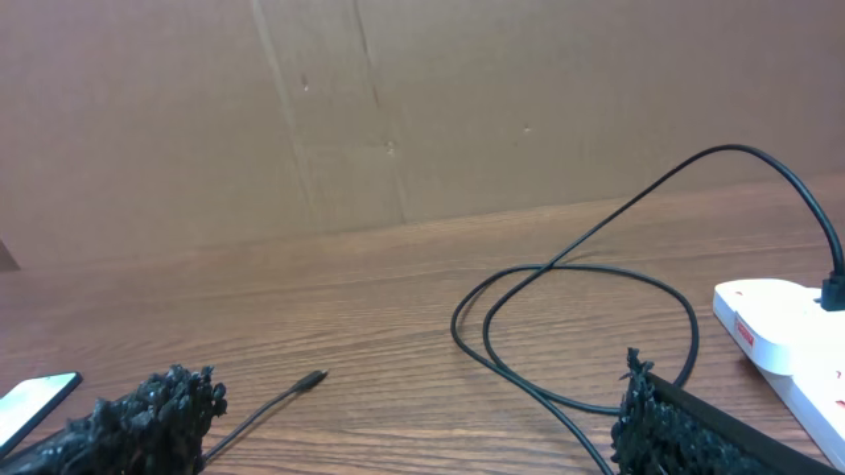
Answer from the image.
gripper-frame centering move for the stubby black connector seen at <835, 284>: right 26.0 centimeters and down 6.7 centimeters
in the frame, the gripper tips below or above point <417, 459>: above
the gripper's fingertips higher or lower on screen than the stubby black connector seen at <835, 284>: lower
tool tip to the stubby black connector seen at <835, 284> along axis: 16.0 centimeters
